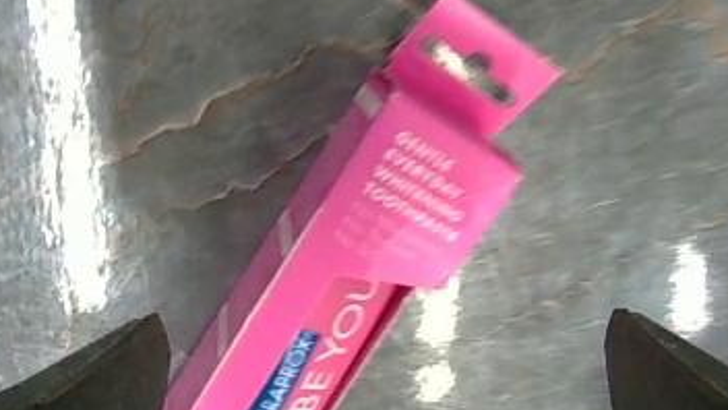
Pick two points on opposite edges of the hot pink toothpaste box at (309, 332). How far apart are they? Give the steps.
Physical span ~ 3.9 cm
Edge pixels: (238, 283), (359, 367)
Span in pixels = sqrt((359 - 238)**2 + (367 - 283)**2) = 147 px
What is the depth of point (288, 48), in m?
0.20
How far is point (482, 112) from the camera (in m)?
0.21
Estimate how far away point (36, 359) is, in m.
0.21
